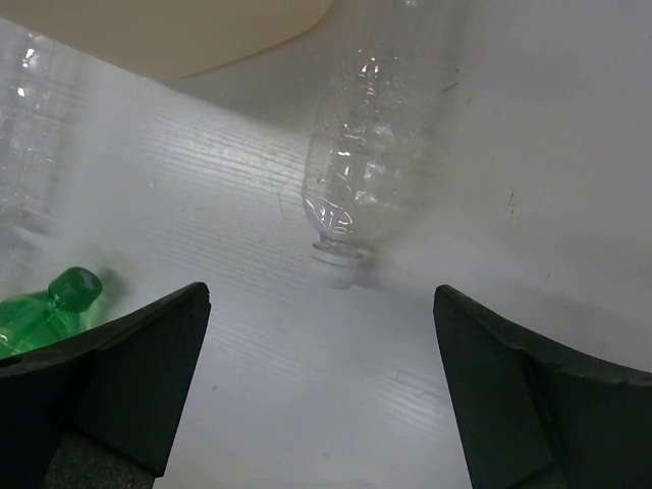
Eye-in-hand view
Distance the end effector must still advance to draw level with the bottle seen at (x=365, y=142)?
About 15 cm.

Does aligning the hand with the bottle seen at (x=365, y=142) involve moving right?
Yes.

